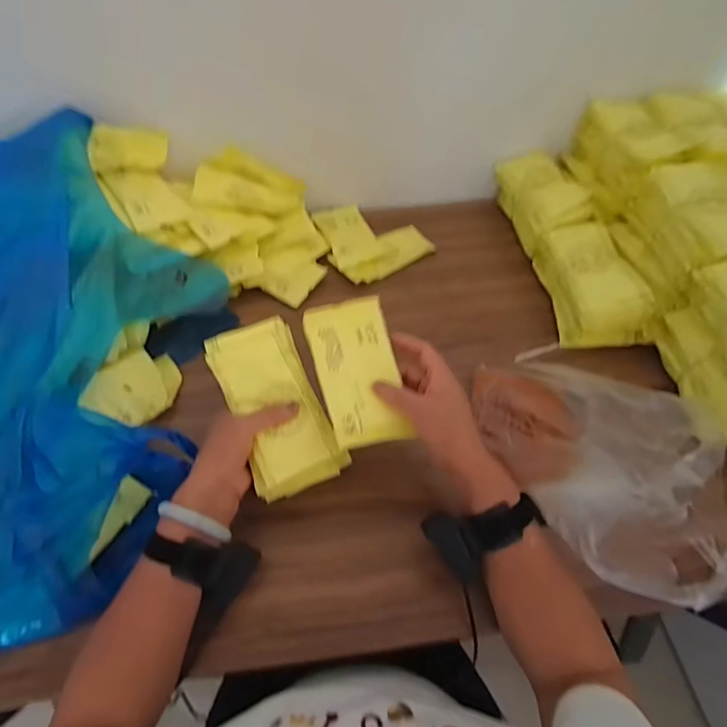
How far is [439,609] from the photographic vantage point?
1.584 feet

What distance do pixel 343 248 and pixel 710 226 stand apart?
0.495 metres

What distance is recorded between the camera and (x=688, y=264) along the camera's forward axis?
578 millimetres

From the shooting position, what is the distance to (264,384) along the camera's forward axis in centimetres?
48.8

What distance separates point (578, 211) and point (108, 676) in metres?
0.795

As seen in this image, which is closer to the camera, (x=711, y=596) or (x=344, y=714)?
(x=344, y=714)

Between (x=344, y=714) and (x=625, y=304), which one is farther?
(x=625, y=304)

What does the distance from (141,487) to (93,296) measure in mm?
242

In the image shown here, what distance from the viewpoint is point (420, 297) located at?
2.440 feet

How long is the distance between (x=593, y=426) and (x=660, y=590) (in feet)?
0.590

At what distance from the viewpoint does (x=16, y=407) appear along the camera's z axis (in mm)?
491

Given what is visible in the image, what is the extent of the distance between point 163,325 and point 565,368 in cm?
56.8

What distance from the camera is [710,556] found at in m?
0.481

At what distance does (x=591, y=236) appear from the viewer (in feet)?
2.236

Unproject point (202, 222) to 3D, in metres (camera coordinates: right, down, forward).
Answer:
(-0.240, -0.209, 0.695)

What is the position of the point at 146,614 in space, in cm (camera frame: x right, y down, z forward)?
(-18.8, 21.7, 39.4)

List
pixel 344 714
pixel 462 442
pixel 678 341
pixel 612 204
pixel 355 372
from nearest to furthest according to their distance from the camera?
pixel 344 714 → pixel 462 442 → pixel 355 372 → pixel 678 341 → pixel 612 204

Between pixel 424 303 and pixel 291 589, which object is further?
pixel 424 303

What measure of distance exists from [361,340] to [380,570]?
0.255 m

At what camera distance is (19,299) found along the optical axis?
537 millimetres

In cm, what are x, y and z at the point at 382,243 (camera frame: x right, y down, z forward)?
(3.2, -20.2, 78.4)

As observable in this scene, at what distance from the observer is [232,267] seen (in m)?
0.699

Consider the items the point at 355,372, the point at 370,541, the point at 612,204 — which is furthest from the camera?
the point at 612,204
